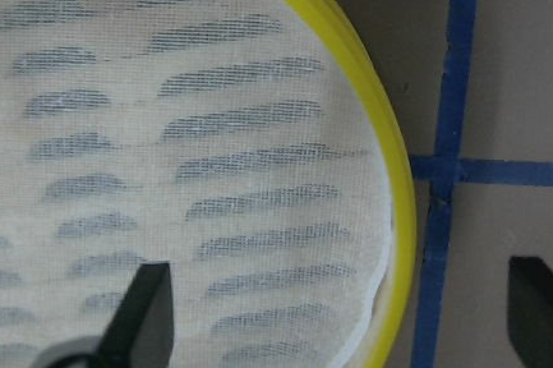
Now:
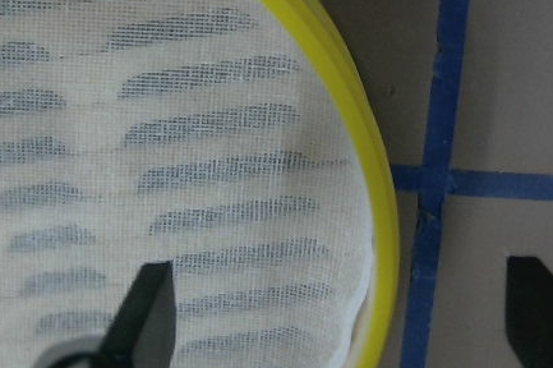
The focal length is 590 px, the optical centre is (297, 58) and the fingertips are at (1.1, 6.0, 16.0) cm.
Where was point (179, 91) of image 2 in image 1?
[214, 89]
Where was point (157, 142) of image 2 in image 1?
[194, 136]
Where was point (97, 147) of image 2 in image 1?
[139, 141]
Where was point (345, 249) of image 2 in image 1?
[365, 231]
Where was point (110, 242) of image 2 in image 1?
[150, 227]
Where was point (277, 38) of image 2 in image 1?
[304, 41]
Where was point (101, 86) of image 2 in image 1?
[142, 86]
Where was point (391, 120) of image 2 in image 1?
[405, 114]
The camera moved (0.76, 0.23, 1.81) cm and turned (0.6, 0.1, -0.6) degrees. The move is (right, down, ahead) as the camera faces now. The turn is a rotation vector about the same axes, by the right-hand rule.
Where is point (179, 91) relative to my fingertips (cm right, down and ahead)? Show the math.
In image 1: (214, 89)
Lens distortion: small
Without the rotation = (214, 89) rotated by (-0.6, -0.1, 0.6) degrees = (213, 94)
Shift in x = 213 - 179 = 34 px
Pixels from centre = 213 - 297 = -84 px
Depth = (focal length * move right - pixels from centre * move ahead) / shift = (590 * 0.76 - (-84) * 1.81) / 34 = (448.4 - (-152.04)) / 34 = 600.44 / 34 = 17.7 cm
Right of the camera = (x - centre x) * depth / focal length = (179 - 297) * 17.7 / 590 = -3.5 cm
Down from the camera = (y - centre y) * depth / focal length = (91 - 58) * 17.7 / 590 = 1.0 cm
Offset = (right, down, depth) - fingertips = (-3.5, 1.0, 17.7) - (1.1, 6.0, 16.0) = (-4.6, -5.0, 1.7) cm
Would the fingertips close on that exact spot? no
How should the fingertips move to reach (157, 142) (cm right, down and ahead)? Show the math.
In image 1: (194, 136)
Lens distortion: small
Without the rotation = (194, 136) rotated by (-0.6, -0.1, 0.6) degrees = (192, 141)
Shift in x = 192 - 157 = 35 px
Pixels from centre = 192 - 297 = -105 px
Depth = (focal length * move right - pixels from centre * move ahead) / shift = (590 * 0.76 - (-105) * 1.81) / 35 = (448.4 - (-190.05)) / 35 = 638.45 / 35 = 18.2 cm
Right of the camera = (x - centre x) * depth / focal length = (157 - 297) * 18.2 / 590 = -4.3 cm
Down from the camera = (y - centre y) * depth / focal length = (142 - 58) * 18.2 / 590 = 2.6 cm
Offset = (right, down, depth) - fingertips = (-4.3, 2.6, 18.2) - (1.1, 6.0, 16.0) = (-5.4, -3.4, 2.2) cm
Would the fingertips close on that exact spot? no
